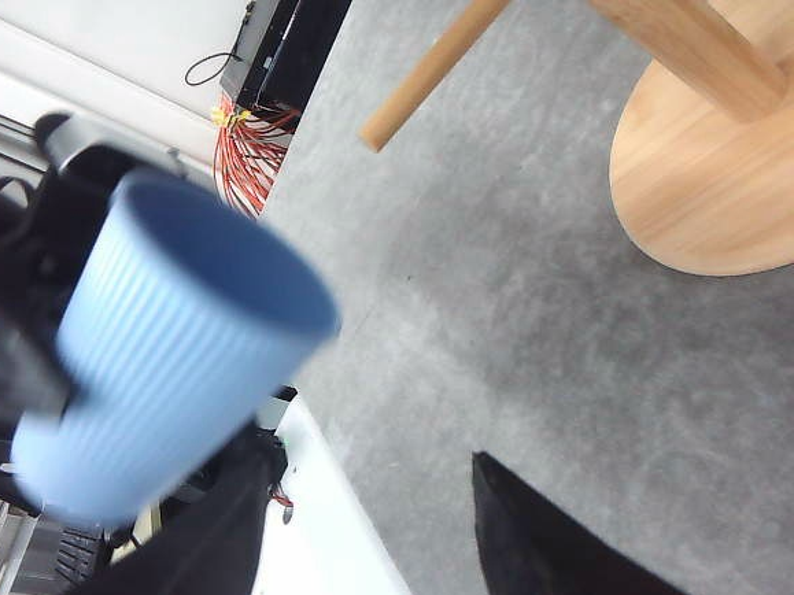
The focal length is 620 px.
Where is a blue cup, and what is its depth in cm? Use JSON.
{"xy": [195, 314], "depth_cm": 16.0}
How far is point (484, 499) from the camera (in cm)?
11.0
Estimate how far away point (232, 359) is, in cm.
16.9
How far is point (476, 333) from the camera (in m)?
0.391
